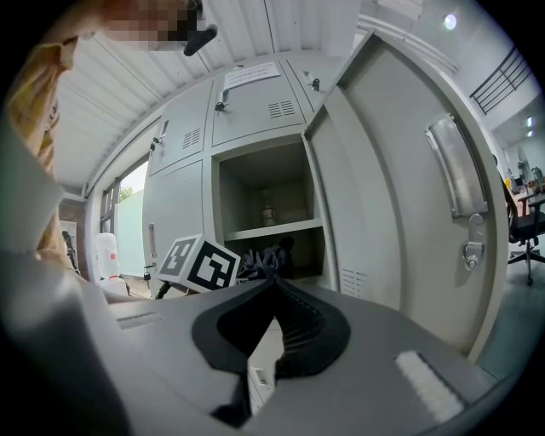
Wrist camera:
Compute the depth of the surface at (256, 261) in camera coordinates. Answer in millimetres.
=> 293 mm
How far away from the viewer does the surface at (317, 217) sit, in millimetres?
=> 387 mm
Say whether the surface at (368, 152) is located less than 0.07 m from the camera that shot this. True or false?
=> false
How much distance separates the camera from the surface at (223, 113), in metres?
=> 0.314 m
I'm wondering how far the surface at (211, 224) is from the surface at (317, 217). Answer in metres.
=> 0.299 m
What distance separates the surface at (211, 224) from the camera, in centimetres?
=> 28.1 cm
